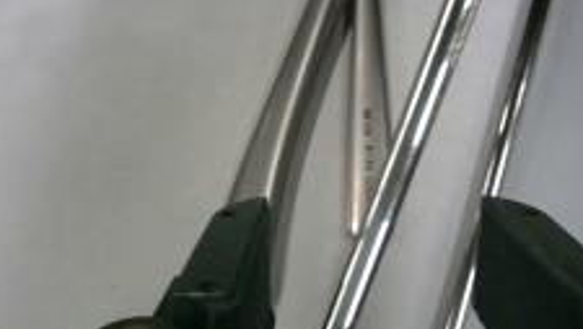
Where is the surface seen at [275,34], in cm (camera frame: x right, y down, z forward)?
(-0.4, -4.0, 17.9)

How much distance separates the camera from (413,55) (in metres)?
0.172

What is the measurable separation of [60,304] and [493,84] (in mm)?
137

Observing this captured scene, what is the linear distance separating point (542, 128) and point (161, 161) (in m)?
0.110

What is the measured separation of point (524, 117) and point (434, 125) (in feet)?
0.088

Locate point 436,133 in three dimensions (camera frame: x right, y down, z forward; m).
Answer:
(0.042, -0.009, 0.161)

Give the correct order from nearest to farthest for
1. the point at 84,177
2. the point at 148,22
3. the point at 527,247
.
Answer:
the point at 527,247 < the point at 84,177 < the point at 148,22

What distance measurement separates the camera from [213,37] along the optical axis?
180 mm

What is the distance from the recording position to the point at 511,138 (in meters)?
0.158

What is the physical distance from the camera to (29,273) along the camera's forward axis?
0.153 metres

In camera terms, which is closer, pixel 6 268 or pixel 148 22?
pixel 6 268

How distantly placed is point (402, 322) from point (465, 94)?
0.230 ft

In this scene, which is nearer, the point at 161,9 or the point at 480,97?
the point at 480,97

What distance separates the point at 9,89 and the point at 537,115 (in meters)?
0.159

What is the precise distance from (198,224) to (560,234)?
99 mm

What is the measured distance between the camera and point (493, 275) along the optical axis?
0.297 feet

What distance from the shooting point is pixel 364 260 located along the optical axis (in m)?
0.147

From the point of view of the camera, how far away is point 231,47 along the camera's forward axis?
17.8cm

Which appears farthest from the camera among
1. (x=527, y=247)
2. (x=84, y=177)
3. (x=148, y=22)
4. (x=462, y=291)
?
(x=148, y=22)

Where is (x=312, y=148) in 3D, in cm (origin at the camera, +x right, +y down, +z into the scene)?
(0.6, -0.4, 16.2)

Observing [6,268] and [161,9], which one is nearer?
[6,268]

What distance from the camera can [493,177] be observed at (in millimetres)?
154

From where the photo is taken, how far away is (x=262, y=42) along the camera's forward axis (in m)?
0.178
